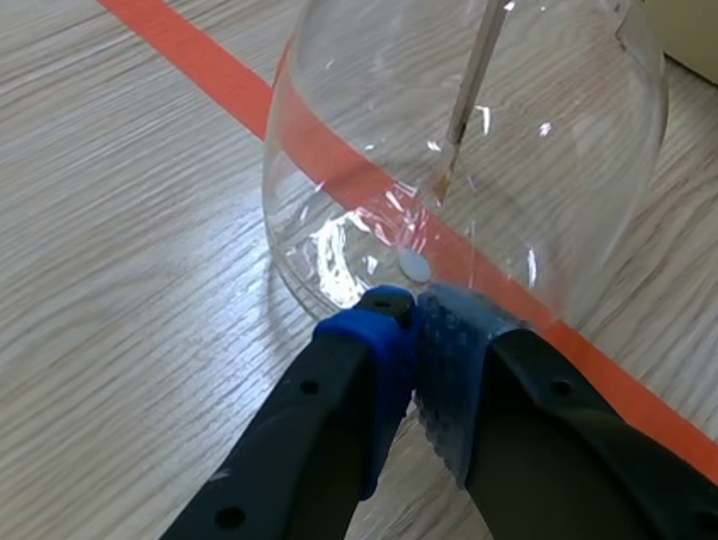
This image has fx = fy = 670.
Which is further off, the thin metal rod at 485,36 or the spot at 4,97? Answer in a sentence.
When the thin metal rod at 485,36 and the spot at 4,97 are compared by camera distance, the farther is the spot at 4,97.

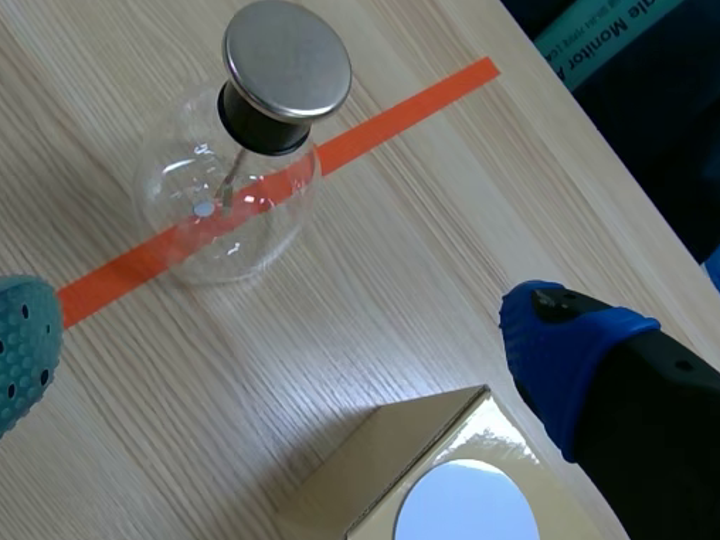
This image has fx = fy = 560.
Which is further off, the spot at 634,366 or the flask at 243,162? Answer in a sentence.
When the spot at 634,366 and the flask at 243,162 are compared by camera distance, the farther is the flask at 243,162.

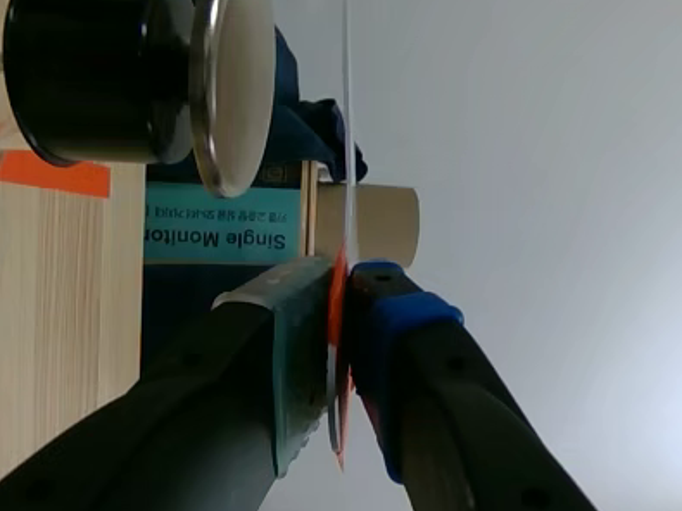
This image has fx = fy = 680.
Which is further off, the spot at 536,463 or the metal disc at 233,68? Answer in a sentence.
When the spot at 536,463 and the metal disc at 233,68 are compared by camera distance, the farther is the metal disc at 233,68.

